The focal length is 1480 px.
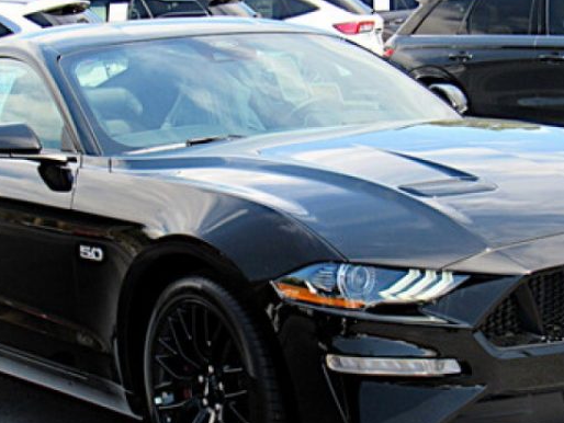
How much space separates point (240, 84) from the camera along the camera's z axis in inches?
232

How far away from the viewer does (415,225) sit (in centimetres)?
444

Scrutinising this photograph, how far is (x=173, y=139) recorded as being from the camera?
5572 millimetres

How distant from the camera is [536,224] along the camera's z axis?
4.45 meters

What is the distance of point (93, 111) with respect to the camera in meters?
5.62

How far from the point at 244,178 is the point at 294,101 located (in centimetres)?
106

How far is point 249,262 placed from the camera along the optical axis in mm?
4517

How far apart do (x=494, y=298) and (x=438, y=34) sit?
10484mm

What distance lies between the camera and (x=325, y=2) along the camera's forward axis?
21976 millimetres

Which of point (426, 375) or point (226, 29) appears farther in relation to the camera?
point (226, 29)

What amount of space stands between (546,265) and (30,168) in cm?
222

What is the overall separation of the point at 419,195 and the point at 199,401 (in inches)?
38.3

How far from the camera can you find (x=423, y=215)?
4.48 m

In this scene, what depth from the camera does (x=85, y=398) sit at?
17.4 ft

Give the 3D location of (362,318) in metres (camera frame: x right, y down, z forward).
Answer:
(0.23, 0.31, 4.26)

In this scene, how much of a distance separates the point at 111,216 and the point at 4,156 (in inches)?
33.9

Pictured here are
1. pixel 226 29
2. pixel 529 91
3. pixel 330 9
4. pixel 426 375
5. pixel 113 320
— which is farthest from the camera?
pixel 330 9

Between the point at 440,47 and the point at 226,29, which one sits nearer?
the point at 226,29

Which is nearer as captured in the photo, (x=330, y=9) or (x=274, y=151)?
(x=274, y=151)

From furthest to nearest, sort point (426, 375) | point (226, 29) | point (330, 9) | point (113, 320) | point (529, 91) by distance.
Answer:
1. point (330, 9)
2. point (529, 91)
3. point (226, 29)
4. point (113, 320)
5. point (426, 375)

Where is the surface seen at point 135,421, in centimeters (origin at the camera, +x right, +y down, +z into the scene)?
(-59, 84, 594)

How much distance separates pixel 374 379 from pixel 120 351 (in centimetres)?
117

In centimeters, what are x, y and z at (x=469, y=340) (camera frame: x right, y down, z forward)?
(53, 37, 422)
